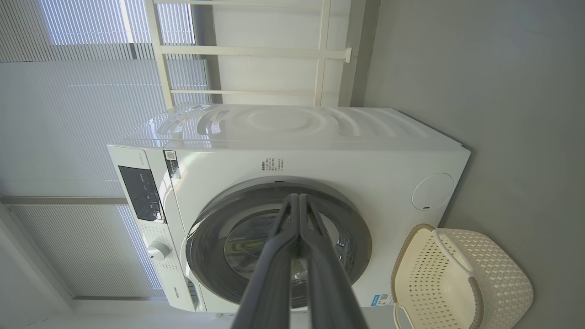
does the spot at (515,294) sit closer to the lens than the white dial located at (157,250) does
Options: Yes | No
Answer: Yes
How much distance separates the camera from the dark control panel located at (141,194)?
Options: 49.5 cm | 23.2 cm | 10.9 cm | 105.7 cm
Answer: 49.5 cm
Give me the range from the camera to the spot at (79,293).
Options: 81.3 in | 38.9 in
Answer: 81.3 in
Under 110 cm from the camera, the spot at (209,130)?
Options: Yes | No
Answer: Yes
